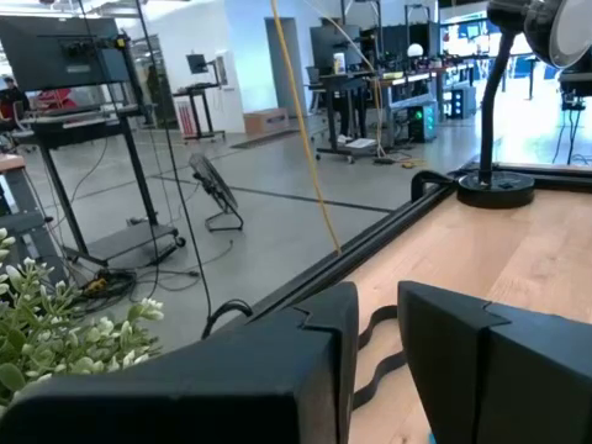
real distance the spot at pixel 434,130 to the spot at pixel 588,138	6 feet
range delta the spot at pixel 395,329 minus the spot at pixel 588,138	-9 feet
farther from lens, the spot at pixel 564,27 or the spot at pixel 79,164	The spot at pixel 79,164
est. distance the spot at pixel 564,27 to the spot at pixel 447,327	2 feet
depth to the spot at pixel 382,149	14 feet
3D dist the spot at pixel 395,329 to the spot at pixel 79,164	15 feet
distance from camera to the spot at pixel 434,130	15 feet
